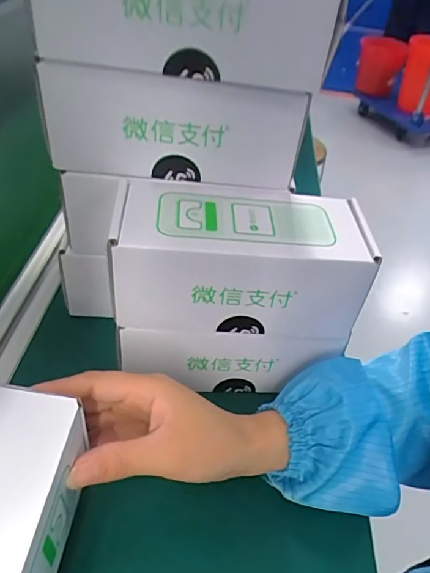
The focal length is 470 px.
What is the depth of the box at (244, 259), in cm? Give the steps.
Edge pixels: (108, 250), (380, 266)
Actual size: about 20.8 cm
Size in the image = sqrt((380 - 108)^2 + (266 - 250)^2) = 272 px
Distance from the camera = focal length * actual size / size in the image = 470 * 20.8 / 272 = 35.9 cm
